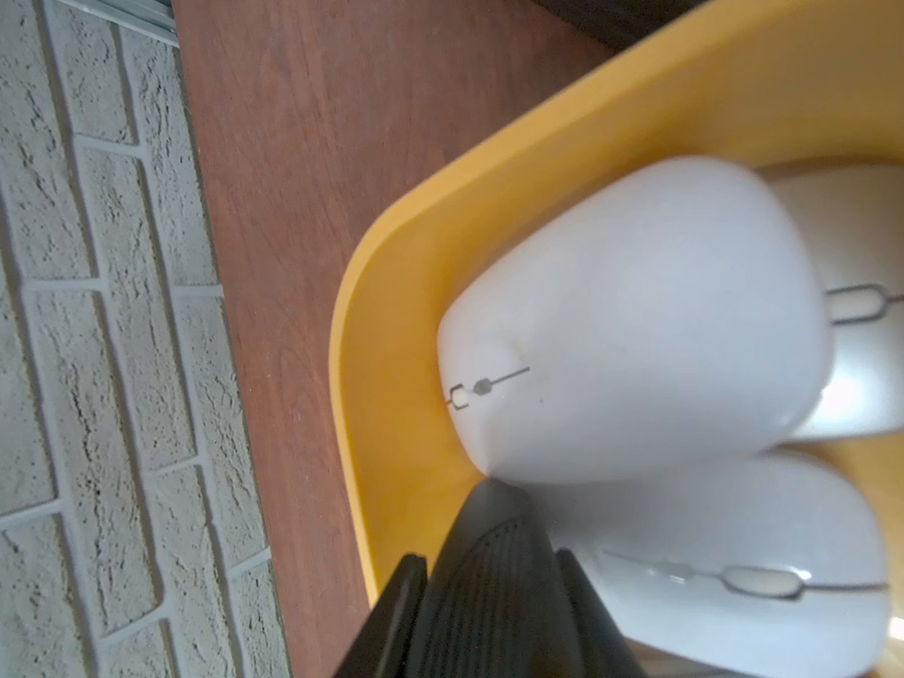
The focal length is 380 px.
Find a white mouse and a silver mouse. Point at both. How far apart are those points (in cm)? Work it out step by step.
White mouse: at (635, 349), depth ≈ 7.6 cm
Silver mouse: at (883, 220), depth ≈ 7.7 cm
Difference in the image plane ≈ 5.7 cm
Depth difference = 7.7 - 7.6 = 0.1 cm
Straight-line distance = sqrt(difference in the image plane^2 + depth difference^2) = sqrt(5.7^2 + 0.1^2) = 5.7 cm
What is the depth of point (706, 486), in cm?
10.0
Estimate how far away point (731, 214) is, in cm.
6.8
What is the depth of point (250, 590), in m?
0.40
